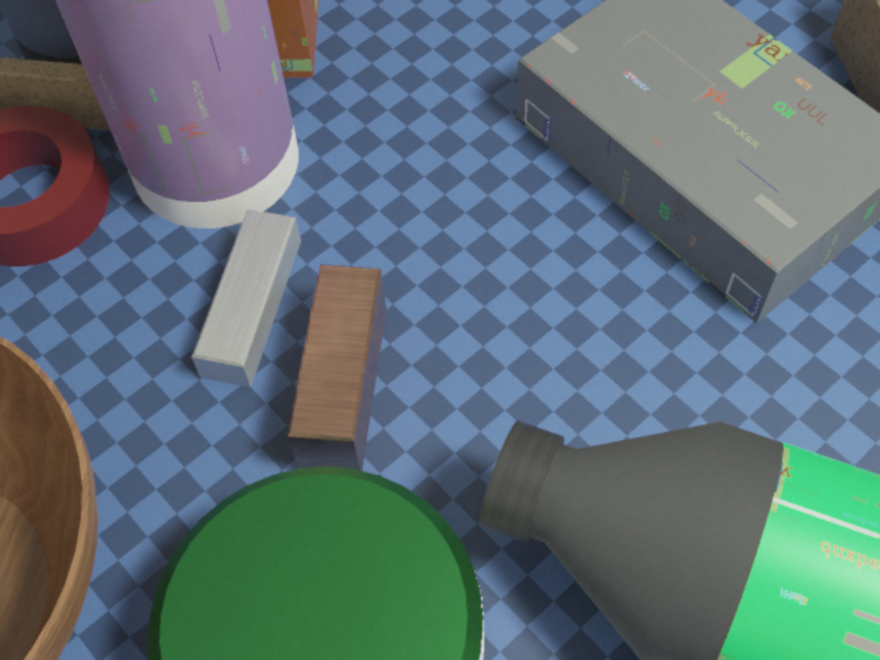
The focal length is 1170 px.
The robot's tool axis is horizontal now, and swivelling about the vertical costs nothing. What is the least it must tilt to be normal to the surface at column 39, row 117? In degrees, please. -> 90 deg
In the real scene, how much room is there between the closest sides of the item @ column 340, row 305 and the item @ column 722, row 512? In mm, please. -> 42 mm
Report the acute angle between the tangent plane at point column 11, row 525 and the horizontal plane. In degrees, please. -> 0 deg
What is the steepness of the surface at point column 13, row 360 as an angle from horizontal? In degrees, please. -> 83 deg
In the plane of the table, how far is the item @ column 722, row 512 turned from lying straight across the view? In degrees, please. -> 22 deg
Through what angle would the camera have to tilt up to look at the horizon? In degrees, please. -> 60 deg
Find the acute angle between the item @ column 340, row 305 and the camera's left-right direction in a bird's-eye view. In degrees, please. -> 84 deg
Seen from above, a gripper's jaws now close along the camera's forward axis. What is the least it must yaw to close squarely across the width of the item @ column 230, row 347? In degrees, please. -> 77 deg
